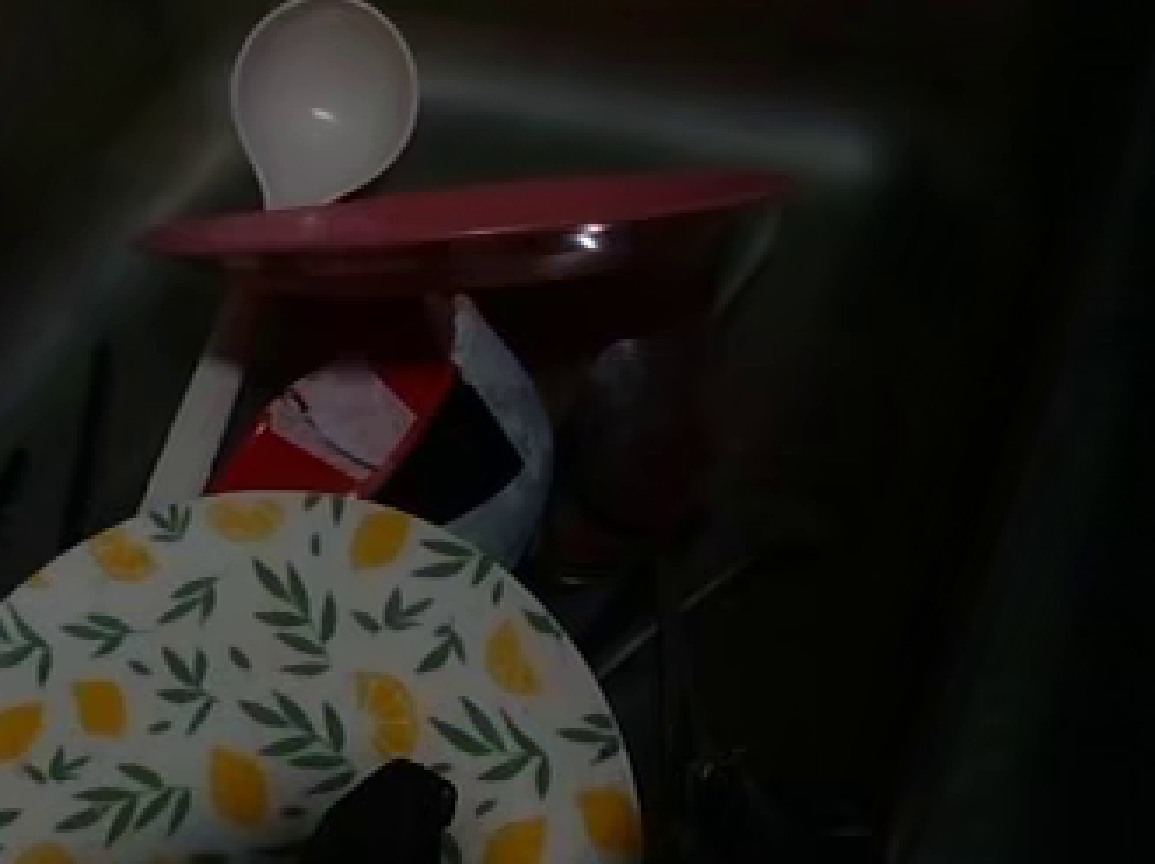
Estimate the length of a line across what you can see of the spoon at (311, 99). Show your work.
True span ≈ 7.2 cm
Edges: (235, 128), (412, 62)
Span in pixels = √((412 - 235)² + (128 - 62)²) = 189 px
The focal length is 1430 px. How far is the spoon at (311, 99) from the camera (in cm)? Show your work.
Depth = focal length · true span / span in pixels = 1430 · 7.2 / 189 = 54.5 cm
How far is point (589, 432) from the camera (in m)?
0.451
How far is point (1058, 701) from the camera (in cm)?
15.7
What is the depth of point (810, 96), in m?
0.509
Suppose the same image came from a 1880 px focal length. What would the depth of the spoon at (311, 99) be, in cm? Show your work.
Depth = focal length · true span / span in pixels = 1880 · 7.2 / 189 = 71.6 cm
